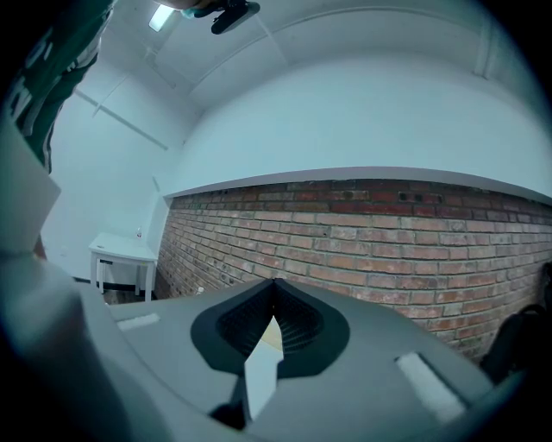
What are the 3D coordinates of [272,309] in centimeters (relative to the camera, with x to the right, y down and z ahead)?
(-0.2, 8.0, 10.1)

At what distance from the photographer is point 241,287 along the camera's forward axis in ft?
0.30

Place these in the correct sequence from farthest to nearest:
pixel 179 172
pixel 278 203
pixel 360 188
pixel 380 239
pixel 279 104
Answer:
1. pixel 179 172
2. pixel 279 104
3. pixel 278 203
4. pixel 360 188
5. pixel 380 239

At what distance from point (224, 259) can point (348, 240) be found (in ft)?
2.32

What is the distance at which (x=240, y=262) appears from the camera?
717mm

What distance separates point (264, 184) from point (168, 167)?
5.911ft

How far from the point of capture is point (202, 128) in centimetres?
146.7

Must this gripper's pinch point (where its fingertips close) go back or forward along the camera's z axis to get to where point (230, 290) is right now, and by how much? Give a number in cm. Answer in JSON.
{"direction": "back", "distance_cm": 2.1}

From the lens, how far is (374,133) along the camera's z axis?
1.369ft

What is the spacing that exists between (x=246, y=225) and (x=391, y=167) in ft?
2.49

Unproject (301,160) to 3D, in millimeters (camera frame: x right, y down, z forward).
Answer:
(114, -257, 547)

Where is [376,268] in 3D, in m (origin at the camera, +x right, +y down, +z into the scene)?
(0.393, 0.196, 0.416)

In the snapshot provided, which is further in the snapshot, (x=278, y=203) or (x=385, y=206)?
(x=278, y=203)

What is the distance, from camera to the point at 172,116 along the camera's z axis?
56.79 inches

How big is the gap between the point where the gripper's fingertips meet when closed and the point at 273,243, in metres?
0.55

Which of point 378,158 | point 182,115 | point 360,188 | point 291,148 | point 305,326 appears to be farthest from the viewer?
point 182,115

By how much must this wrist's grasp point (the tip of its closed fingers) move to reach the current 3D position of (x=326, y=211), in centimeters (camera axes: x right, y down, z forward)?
(23.9, -8.0, 46.8)

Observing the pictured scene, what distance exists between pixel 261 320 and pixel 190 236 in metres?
1.23

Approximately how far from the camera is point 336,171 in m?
0.48

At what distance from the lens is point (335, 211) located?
0.56 meters

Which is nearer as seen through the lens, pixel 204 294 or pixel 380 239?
pixel 204 294

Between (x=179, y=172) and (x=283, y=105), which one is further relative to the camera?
(x=179, y=172)

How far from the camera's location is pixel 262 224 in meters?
0.72

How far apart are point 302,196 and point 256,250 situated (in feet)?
1.23

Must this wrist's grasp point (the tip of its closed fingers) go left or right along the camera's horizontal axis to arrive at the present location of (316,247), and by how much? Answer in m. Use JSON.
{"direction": "right", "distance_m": 0.188}

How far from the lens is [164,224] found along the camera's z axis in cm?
149.2

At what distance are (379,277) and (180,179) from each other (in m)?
1.77
